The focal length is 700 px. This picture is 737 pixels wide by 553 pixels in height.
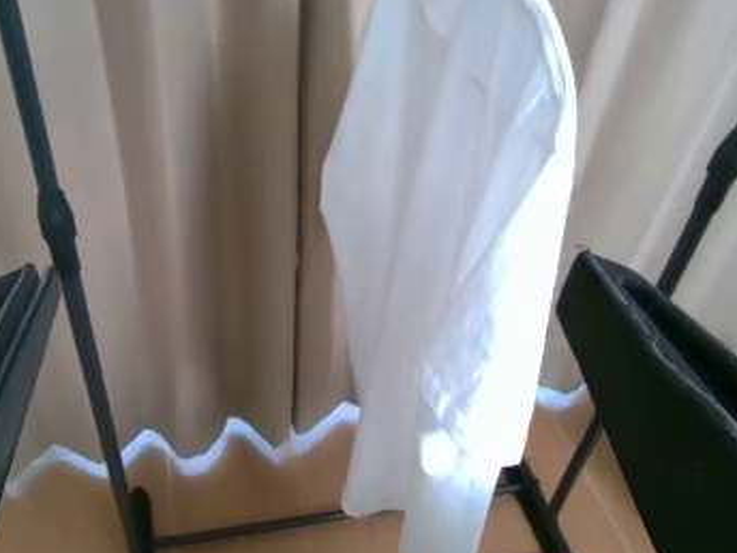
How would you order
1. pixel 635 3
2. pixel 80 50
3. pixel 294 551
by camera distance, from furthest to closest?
1. pixel 294 551
2. pixel 635 3
3. pixel 80 50

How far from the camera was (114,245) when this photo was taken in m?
1.046

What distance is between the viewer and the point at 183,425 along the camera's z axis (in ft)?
4.344

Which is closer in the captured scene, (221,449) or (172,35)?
(172,35)

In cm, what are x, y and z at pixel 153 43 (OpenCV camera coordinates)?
(-26.4, -28.6, 83.7)

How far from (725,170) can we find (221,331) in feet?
2.594

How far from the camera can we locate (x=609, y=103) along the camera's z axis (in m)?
1.171

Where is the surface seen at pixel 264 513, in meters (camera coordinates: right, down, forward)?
(-0.205, 0.469, 1.342)

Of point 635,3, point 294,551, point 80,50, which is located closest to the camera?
point 80,50

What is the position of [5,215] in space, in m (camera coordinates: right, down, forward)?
(-0.531, -0.092, 0.958)

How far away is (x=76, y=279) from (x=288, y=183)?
0.401 m

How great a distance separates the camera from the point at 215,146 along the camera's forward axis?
0.990m

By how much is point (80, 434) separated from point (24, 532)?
0.715 ft

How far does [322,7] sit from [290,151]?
196 millimetres

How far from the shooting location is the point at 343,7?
877 mm

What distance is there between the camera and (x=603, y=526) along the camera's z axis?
4.616ft

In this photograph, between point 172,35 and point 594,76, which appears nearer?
point 172,35

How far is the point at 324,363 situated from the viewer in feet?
4.314

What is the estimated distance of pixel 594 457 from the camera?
5.020 ft

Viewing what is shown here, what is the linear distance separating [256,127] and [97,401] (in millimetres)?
429

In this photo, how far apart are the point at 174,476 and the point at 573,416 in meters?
0.883

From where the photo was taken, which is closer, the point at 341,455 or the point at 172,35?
the point at 172,35

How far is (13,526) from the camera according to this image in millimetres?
1257
